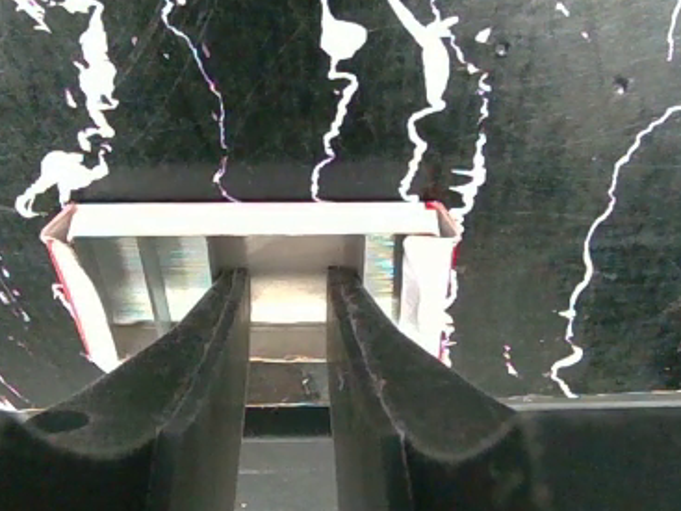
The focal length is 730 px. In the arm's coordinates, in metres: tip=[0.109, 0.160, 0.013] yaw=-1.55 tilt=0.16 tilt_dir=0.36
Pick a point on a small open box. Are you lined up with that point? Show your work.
Small open box: pixel (258, 225)
Spot straight below the gripper: (286, 287)
Offset right in the picture ≈ -0.005 m
Offset up in the picture ≈ 0.021 m
Picture right, in the arm's axes = (cos(yaw), sin(yaw)) = (cos(-1.55), sin(-1.55)) = (0.021, -1.000)
Picture up, in the arm's axes = (-sin(yaw), cos(yaw)) = (1.000, 0.021)
Move = offset right × picture right + offset up × picture up = -0.005 × (0.021, -1.000) + 0.021 × (1.000, 0.021) = (0.021, 0.005) m
Goal = tip + move = (0.109, 0.160) + (0.021, 0.005) = (0.130, 0.165) m
Distance to move = √(0.021² + 0.005²) = 0.022 m
Lined up (within 0.02 m)? 0.022 ≥ 0.02, so no
